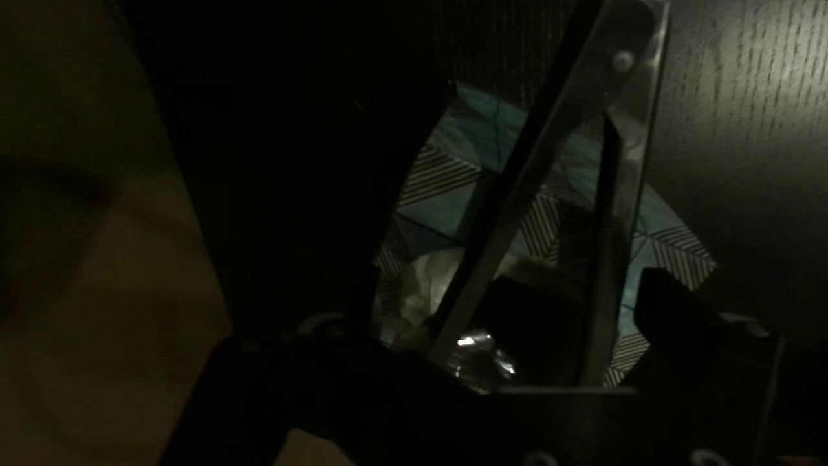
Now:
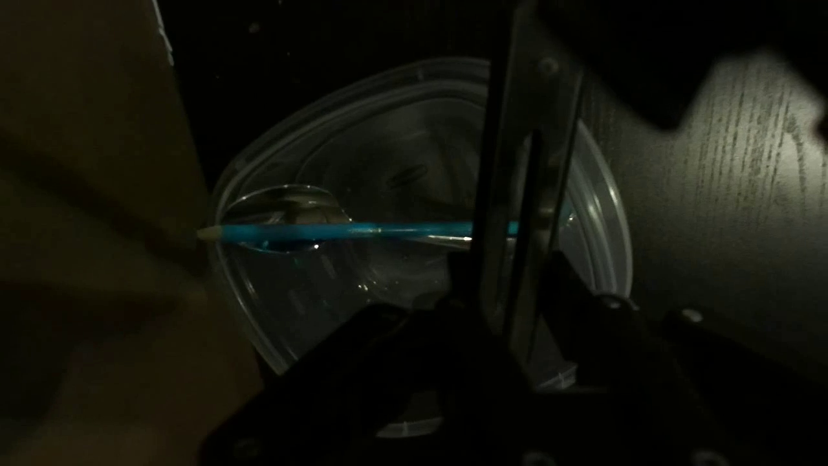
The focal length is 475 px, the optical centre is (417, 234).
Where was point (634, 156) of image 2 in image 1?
out of view
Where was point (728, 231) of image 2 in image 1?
out of view
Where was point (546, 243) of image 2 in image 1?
moved
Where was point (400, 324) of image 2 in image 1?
on the gripper
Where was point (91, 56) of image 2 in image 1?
out of view
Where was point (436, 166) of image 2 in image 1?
out of view
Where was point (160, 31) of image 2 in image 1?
out of view
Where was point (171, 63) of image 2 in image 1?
out of view
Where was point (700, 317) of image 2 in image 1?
on the gripper
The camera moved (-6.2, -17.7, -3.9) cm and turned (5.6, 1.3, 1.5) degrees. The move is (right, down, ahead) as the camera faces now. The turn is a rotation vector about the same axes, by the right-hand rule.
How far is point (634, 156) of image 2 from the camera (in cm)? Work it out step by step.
Same point in image 1: out of view, so can't triangulate
Estimated depth ≈ 26.4 cm
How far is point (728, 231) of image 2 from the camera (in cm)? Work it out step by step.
Same point in image 1: out of view, so can't triangulate
Estimated depth ≈ 27.4 cm
